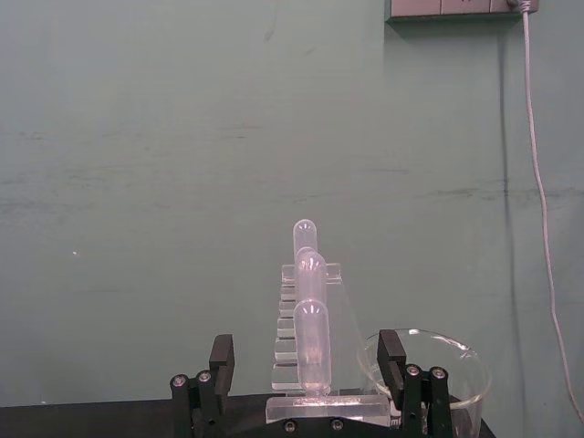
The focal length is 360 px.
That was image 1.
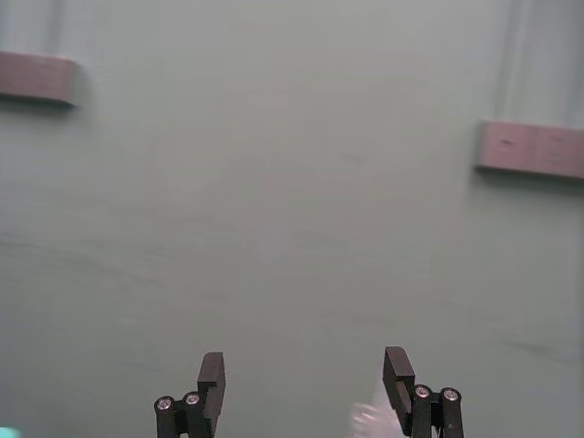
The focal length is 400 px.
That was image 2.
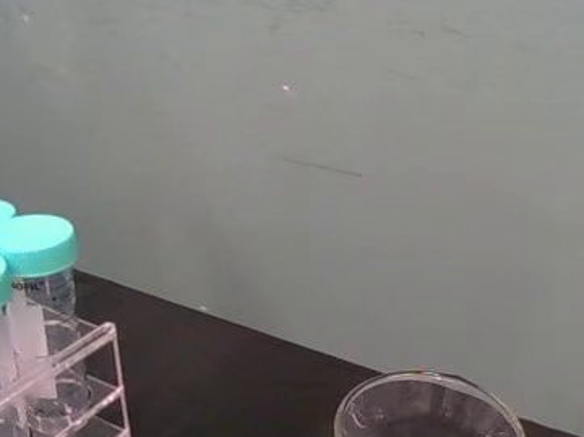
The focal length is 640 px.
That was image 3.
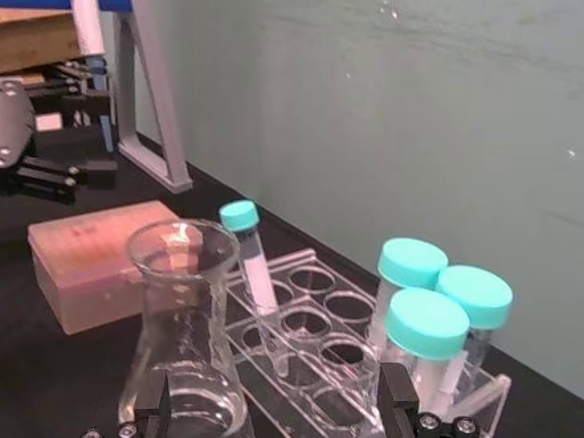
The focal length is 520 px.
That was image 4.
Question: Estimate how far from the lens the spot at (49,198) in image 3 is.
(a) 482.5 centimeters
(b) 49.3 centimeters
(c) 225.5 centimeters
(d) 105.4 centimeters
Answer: d

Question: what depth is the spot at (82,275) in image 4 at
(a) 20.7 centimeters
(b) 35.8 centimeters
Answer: b

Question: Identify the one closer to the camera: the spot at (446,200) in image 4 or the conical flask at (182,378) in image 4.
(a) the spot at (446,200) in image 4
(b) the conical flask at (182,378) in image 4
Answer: b

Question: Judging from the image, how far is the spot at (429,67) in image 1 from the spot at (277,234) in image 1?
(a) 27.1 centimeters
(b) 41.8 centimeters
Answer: b

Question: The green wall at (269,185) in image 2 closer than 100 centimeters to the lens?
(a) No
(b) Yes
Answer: b

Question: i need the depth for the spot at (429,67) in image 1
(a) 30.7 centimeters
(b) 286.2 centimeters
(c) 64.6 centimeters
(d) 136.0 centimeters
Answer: c

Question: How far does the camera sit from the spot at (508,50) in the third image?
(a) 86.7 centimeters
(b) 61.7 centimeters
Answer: b

